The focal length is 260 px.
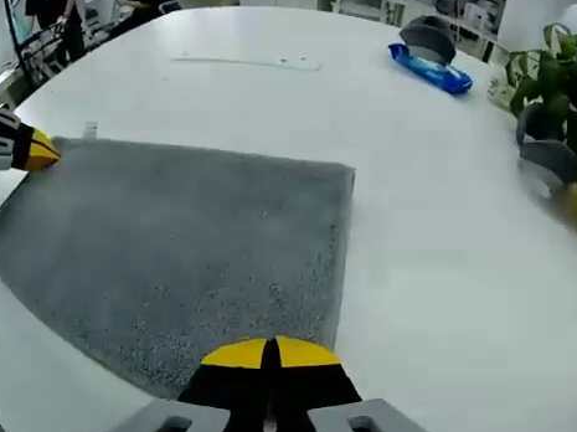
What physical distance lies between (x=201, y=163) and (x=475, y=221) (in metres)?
0.251

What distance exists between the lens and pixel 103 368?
113 mm

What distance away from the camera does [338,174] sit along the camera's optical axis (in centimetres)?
18.2

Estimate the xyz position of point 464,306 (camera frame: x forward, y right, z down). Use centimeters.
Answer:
(15.6, 13.3, 6.5)

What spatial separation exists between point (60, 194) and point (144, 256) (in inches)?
5.37

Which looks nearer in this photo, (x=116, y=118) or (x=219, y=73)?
(x=116, y=118)

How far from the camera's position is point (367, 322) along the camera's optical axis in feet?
0.490

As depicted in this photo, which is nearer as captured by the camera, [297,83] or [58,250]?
[58,250]

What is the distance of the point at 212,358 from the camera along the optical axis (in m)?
0.084

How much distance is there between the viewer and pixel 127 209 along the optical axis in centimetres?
17.1

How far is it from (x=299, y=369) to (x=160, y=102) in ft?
1.106

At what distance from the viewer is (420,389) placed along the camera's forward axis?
123 mm

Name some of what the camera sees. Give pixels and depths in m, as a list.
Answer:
- towel (175, 243): 0.155 m
- blue cloth (429, 68): 0.372 m

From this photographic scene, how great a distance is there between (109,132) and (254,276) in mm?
265

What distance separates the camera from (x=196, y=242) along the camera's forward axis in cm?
15.7

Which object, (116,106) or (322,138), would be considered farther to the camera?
(116,106)

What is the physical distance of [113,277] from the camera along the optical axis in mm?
139

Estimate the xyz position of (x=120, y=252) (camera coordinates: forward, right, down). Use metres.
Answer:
(0.149, -0.112, 0.024)
